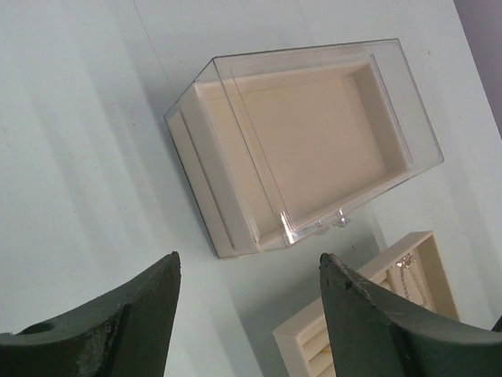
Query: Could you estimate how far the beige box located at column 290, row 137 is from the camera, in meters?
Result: 0.332
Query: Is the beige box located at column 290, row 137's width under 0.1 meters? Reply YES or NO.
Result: NO
